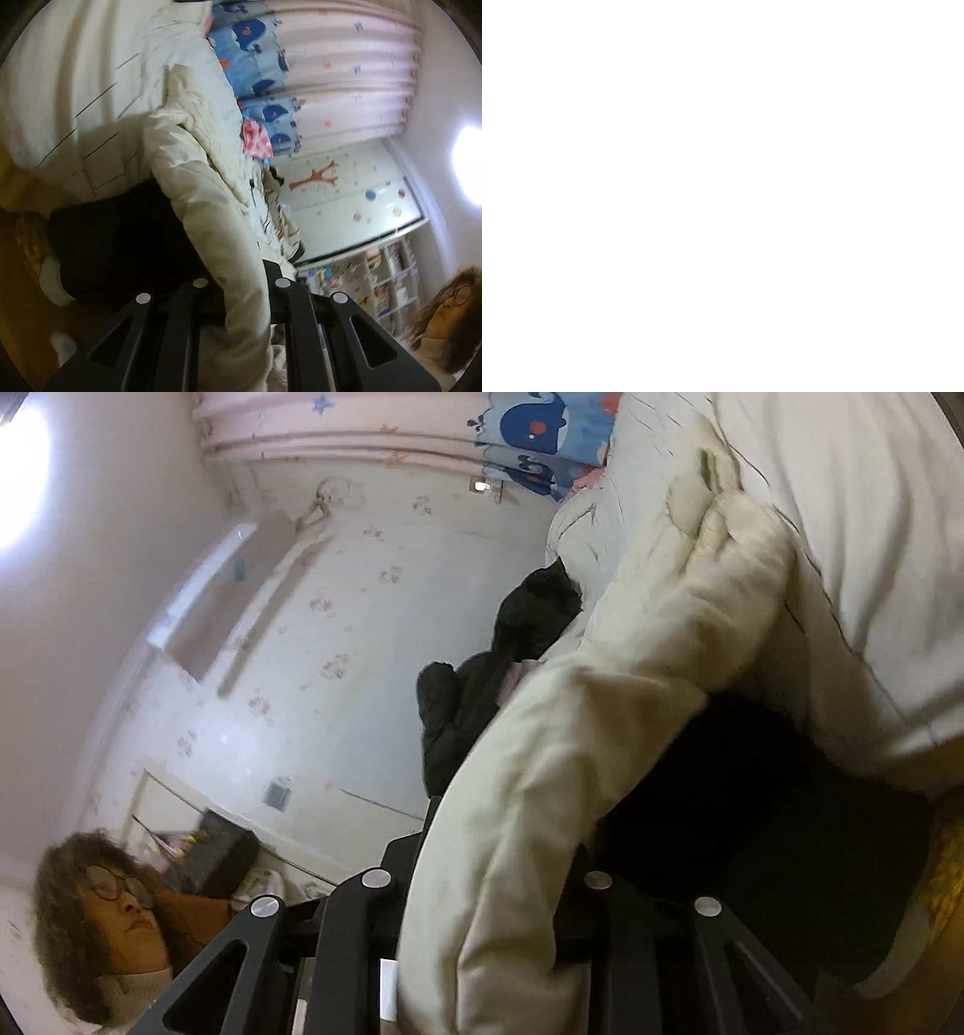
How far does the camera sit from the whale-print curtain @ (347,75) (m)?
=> Estimated at 1.15 m.
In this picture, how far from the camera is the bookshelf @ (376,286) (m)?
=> Around 1.48 m.
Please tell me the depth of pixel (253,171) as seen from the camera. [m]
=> Around 1.33 m.
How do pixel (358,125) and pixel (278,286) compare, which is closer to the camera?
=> Should be pixel (278,286).
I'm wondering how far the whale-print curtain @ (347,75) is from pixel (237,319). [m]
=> It comes to 1.82 m.
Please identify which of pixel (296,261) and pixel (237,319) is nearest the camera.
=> Pixel (237,319) sits closer.
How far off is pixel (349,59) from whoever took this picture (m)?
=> Maybe 1.01 m.
